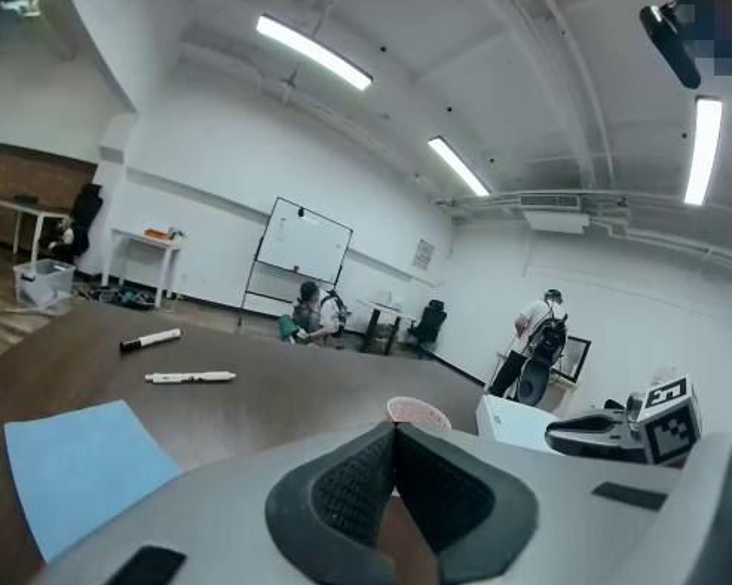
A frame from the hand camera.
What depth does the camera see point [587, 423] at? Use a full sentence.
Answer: Point [587, 423] is at a depth of 188 millimeters.
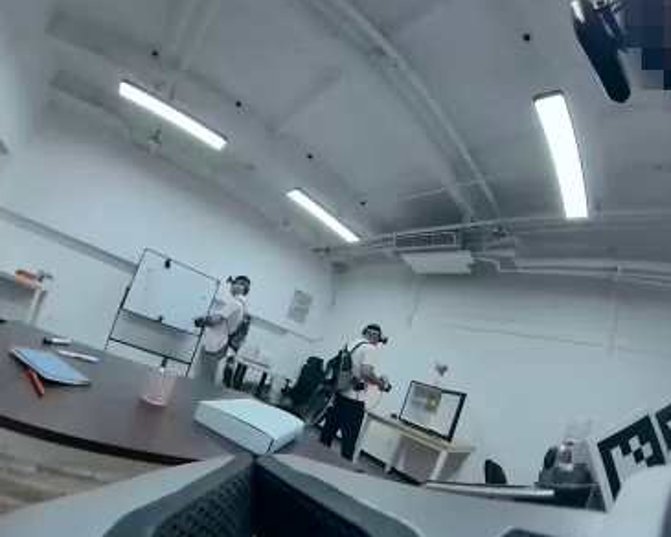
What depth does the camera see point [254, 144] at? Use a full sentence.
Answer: Point [254, 144] is at a depth of 3322 millimeters.
